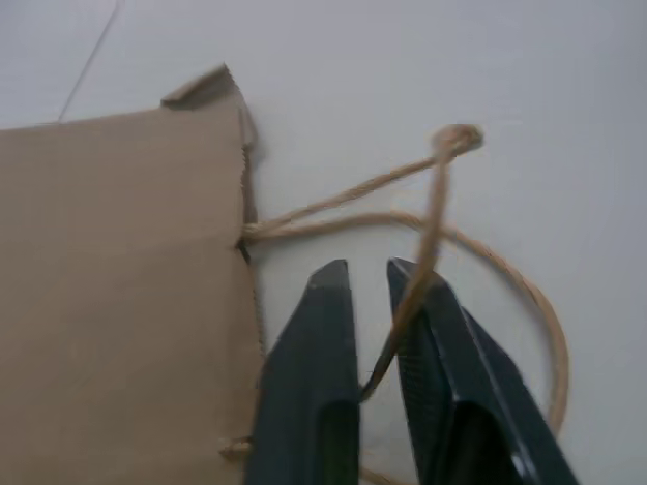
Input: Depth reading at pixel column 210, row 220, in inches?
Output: 5.5 in.
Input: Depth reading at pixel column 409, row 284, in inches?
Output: 2.9 in.
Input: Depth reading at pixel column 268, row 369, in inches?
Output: 2.5 in.
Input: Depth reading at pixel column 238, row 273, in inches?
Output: 5.2 in.
